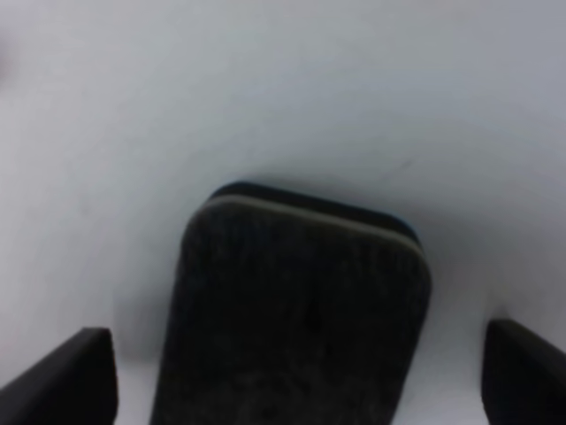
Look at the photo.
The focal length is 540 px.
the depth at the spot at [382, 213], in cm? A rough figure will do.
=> 12 centimetres.
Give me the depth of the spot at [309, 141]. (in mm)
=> 120 millimetres or so.
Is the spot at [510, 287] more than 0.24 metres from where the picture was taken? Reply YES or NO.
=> NO.
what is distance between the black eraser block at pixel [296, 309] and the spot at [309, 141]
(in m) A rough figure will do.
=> Around 0.04 metres, point to point.
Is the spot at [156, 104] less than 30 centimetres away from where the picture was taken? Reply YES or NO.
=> YES.
